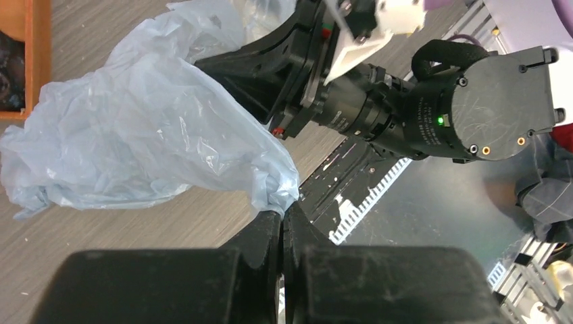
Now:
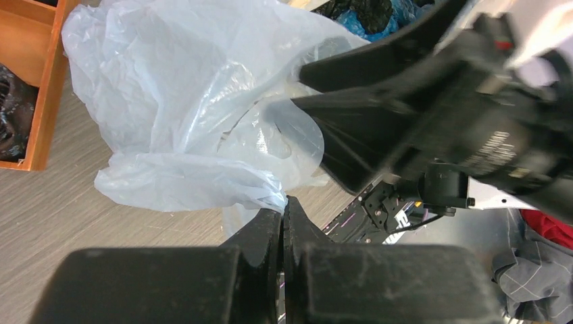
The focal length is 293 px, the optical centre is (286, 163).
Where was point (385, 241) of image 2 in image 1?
[391, 170]
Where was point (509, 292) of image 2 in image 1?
[534, 214]
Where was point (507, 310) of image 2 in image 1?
[535, 235]
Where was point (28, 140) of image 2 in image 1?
[25, 91]
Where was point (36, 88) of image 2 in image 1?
[23, 43]
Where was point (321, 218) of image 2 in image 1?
[320, 150]
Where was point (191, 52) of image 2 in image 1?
out of view
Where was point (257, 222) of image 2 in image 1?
on the gripper
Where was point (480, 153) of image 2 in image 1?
moved
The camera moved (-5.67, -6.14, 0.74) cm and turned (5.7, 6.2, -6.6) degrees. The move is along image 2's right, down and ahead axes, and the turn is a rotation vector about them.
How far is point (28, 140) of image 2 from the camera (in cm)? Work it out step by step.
Same point in image 1: (25, 91)
Lens distortion: small
With the camera's turn undone = (25, 91) rotated by (-5.7, -6.2, 6.6) degrees = (-20, 82)
Shift in y = 82 − 140 = -58 px
Pixels from centre = 82 − 163 = -81 px
Depth = (focal length × move down − pixels from centre × move ahead) / shift = (293 × (-6.14) − (-81) × 0.74) / (-58) = (-1799.02 − (-59.94)) / (-58) = -1739.08 / (-58) = 30.0 cm
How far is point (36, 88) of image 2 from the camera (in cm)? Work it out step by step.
Same point in image 1: (23, 43)
Lens distortion: small
With the camera's turn undone = (23, 43) rotated by (-5.7, -6.2, 6.6) degrees = (-11, 32)
Shift in y = 32 − 88 = -56 px
Pixels from centre = 32 − 163 = -131 px
Depth = (focal length × move down − pixels from centre × move ahead) / shift = (293 × (-6.14) − (-131) × 0.74) / (-56) = (-1799.02 − (-96.94)) / (-56) = -1702.08 / (-56) = 30.4 cm
